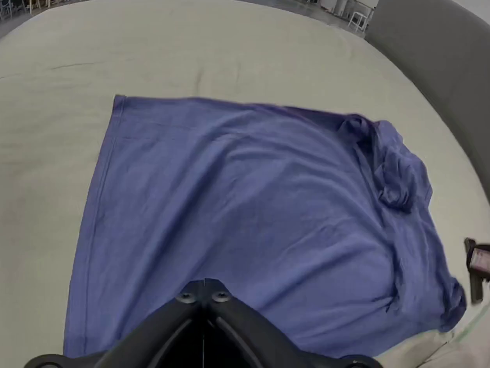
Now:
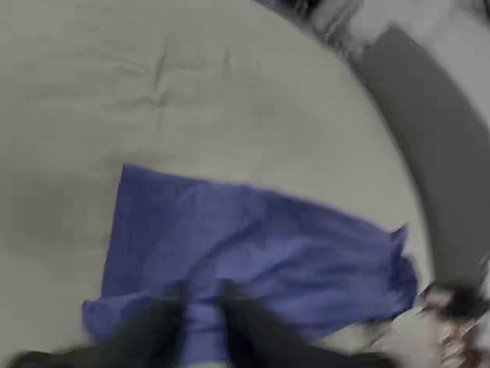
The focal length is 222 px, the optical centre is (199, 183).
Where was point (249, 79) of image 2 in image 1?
[226, 90]
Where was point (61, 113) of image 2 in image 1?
[35, 183]
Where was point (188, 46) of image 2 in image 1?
[156, 77]
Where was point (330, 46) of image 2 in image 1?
[344, 23]
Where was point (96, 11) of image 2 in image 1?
[70, 72]
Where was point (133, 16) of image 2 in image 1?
[104, 66]
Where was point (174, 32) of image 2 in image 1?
[143, 68]
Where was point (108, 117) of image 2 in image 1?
[70, 177]
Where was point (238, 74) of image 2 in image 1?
[213, 89]
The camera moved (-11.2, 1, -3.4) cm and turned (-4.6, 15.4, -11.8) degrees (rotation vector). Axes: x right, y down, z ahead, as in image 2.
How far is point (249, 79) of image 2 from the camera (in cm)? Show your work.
Match in image 1: (226, 90)
Lens distortion: too large to triangulate
Depth by eye ≈ 40.0 cm
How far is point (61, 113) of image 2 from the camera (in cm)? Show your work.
Match in image 1: (35, 183)
Lens distortion: too large to triangulate
Depth by eye ≈ 20.6 cm
